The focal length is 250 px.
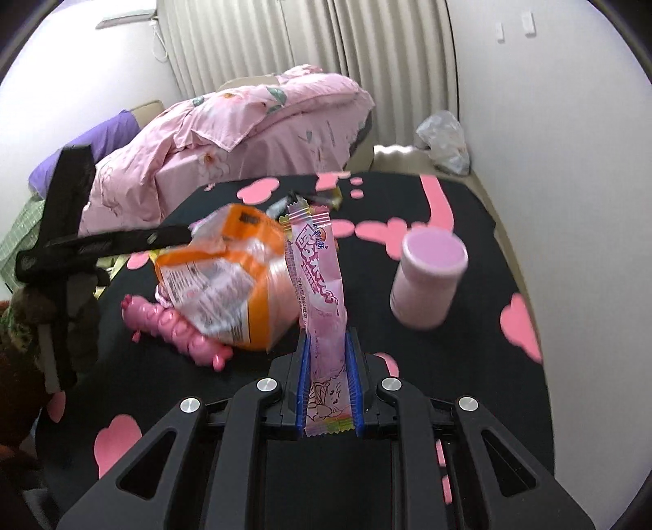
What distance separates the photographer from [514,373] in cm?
14.9

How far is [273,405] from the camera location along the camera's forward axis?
0.072 metres

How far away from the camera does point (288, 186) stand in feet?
1.319

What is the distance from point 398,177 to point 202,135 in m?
0.409

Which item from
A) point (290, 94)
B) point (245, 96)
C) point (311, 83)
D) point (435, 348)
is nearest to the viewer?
point (435, 348)

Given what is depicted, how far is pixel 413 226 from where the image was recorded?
0.291 m

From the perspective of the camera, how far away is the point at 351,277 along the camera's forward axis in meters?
0.243

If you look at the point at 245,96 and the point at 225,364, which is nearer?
the point at 225,364

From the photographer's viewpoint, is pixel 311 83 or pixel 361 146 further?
pixel 361 146

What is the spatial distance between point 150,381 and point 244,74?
2.598 meters

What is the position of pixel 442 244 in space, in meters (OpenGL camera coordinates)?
(0.084, 0.022, -0.168)

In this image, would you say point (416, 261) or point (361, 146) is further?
point (361, 146)

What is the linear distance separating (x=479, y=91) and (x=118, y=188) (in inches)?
68.94

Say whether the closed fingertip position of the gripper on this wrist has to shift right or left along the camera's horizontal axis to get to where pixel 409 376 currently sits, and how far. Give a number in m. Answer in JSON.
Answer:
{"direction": "right", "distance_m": 0.059}

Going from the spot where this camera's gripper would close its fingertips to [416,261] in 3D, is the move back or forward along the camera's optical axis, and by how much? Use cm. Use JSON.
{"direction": "forward", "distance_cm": 3.0}

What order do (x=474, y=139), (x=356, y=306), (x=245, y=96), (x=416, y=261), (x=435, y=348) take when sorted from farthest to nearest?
1. (x=474, y=139)
2. (x=245, y=96)
3. (x=356, y=306)
4. (x=435, y=348)
5. (x=416, y=261)

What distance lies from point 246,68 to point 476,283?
259.1cm

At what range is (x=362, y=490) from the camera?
4.44 inches

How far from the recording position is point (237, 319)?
0.564ft

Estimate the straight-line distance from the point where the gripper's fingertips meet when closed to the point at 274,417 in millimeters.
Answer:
64

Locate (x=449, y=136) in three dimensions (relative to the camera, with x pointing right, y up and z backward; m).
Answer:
(0.798, 0.893, -1.319)

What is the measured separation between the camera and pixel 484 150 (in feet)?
3.624

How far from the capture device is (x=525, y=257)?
0.723 meters

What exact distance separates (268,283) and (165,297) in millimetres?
117

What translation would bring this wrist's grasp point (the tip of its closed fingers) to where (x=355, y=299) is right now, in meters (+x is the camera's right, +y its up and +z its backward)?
(0.025, 0.015, -0.094)

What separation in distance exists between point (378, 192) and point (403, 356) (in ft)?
0.838

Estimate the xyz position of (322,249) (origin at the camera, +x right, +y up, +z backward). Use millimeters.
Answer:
(-2, 11, -114)
